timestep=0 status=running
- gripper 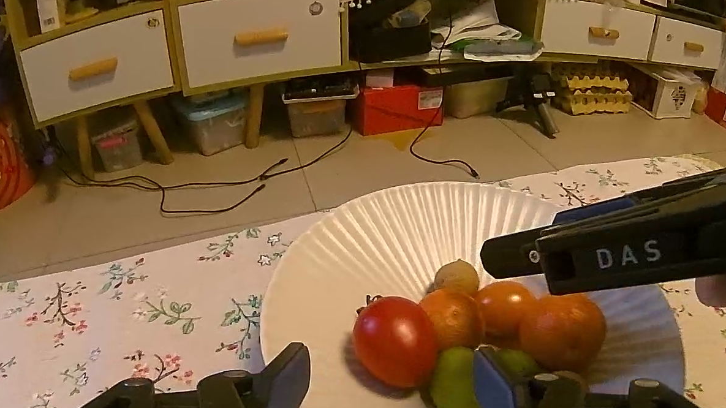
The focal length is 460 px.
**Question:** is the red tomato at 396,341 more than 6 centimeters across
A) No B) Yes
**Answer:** A)

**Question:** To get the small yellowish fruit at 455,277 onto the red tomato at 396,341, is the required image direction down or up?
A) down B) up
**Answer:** A)

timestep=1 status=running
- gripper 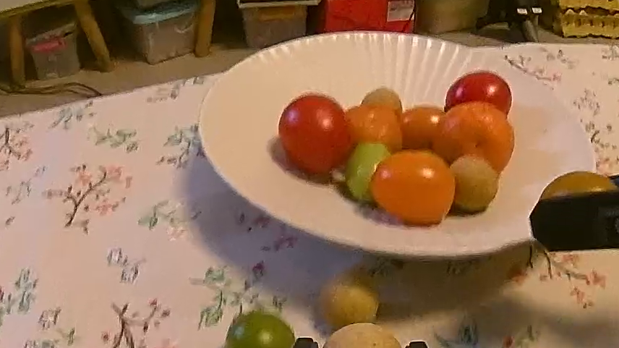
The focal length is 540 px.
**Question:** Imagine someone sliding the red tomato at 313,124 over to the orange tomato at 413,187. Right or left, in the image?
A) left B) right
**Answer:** B)

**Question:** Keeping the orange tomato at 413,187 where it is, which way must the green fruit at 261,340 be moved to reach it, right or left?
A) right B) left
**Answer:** A)

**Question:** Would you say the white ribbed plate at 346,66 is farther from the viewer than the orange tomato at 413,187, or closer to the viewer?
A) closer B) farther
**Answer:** B)

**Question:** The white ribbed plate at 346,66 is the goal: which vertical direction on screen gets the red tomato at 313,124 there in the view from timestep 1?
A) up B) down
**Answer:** A)

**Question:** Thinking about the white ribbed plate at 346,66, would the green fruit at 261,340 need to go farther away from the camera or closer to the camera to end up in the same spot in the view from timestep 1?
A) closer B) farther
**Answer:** B)

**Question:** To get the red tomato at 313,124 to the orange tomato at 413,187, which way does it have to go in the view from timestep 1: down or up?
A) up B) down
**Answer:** B)

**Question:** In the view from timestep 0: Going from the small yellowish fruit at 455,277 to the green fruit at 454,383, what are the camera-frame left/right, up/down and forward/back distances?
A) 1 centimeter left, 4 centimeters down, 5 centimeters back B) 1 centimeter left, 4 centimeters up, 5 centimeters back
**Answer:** A)

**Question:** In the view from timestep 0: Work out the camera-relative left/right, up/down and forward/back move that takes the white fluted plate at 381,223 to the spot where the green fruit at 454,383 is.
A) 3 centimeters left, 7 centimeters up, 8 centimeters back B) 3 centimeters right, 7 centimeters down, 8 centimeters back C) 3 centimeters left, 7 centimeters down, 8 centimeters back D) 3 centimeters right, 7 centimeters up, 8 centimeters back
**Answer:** B)

